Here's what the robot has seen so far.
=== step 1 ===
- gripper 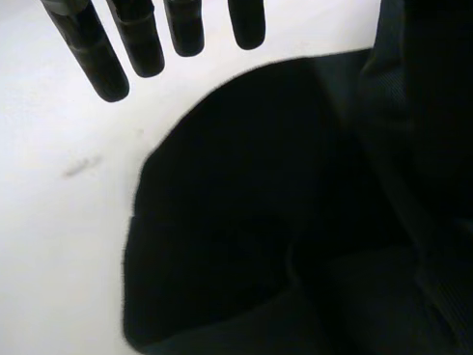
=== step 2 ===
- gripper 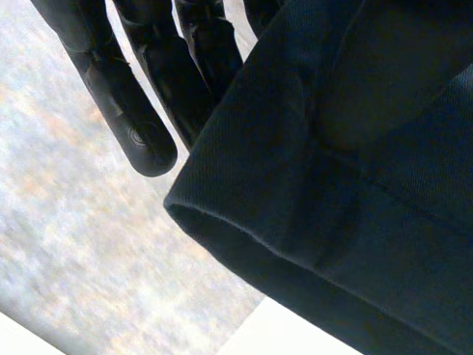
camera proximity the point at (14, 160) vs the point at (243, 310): the point at (14, 160)
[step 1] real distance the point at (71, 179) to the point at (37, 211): 2.8 cm
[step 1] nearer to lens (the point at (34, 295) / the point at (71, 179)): the point at (34, 295)
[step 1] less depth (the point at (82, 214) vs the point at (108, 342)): the point at (108, 342)
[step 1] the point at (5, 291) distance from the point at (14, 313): 1.8 cm
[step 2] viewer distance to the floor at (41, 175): 57.3 cm
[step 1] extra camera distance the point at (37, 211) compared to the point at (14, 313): 4.3 cm
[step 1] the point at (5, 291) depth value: 21.4 cm
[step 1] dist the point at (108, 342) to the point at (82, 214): 8.3 cm
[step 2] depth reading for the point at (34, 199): 57.6 cm
